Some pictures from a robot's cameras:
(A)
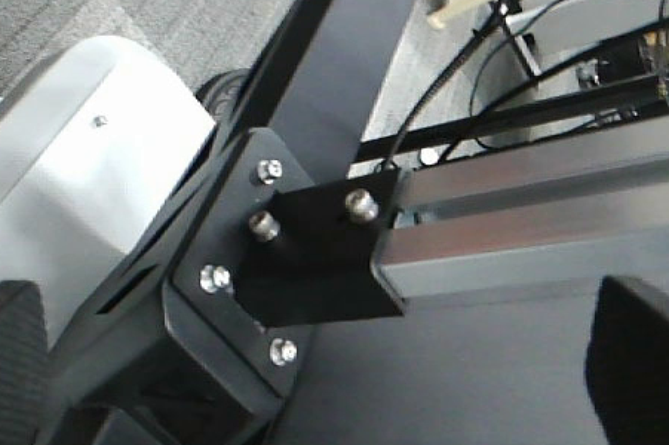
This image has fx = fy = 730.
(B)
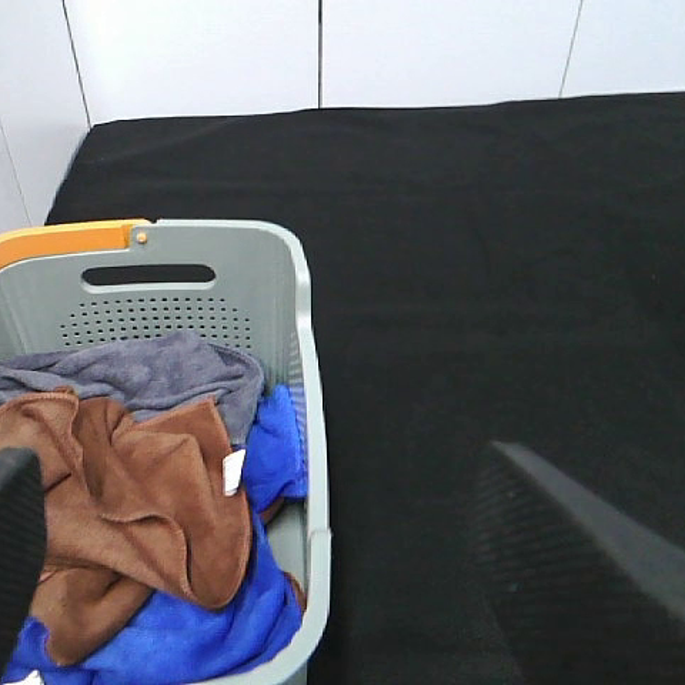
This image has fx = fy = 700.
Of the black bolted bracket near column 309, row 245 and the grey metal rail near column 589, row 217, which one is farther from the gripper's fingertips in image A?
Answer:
The black bolted bracket.
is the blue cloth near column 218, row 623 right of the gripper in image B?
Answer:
No.
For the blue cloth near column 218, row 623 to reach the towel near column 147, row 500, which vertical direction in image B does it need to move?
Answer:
Up.
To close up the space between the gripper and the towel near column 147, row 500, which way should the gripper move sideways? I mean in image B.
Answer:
Left.
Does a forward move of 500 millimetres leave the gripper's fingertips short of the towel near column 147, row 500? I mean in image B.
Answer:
No.
